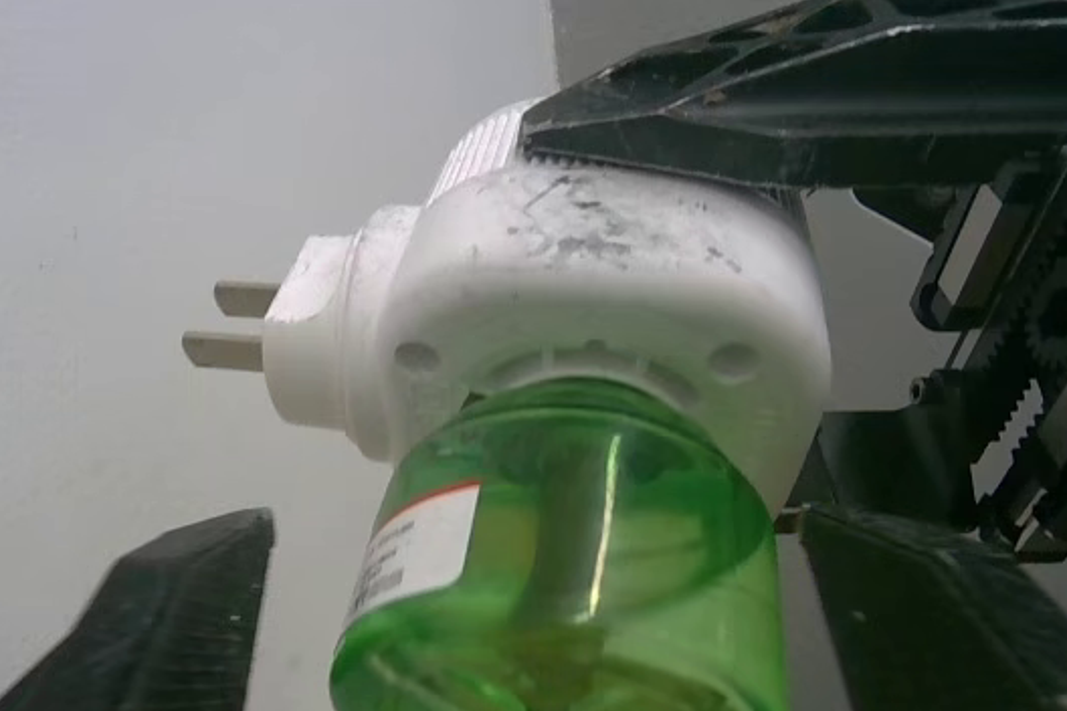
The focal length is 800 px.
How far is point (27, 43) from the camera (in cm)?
21.5
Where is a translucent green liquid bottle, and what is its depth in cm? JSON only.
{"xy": [562, 651], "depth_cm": 7.0}
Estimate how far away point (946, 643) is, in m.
0.071
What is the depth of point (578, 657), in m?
0.070
